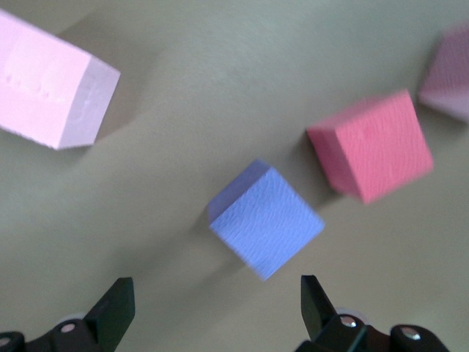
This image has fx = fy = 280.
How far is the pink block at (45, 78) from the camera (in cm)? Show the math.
Physical span ~ 6.5 cm
Endpoints: (22, 136), (62, 39)
Span in pixels = sqrt((62 - 22)**2 + (136 - 39)**2) = 105 px
Distance = focal length * physical span / span in pixels = 280 * 6.5 / 105 = 17.3 cm
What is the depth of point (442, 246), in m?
0.288
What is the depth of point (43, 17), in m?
0.218
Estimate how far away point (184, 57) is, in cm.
23.3
